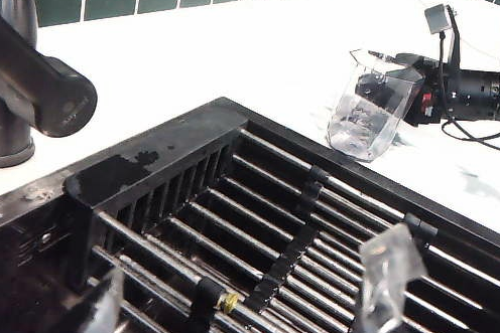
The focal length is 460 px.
how far do the fingers have to go forward to get to the faucet at [19, 89]
A. 16.1 cm
B. 9.1 cm
C. 28.3 cm
D. 5.2 cm

A.

The faucet at [19, 89], relative to the gripper: left side or right side?
A. left
B. right

A.

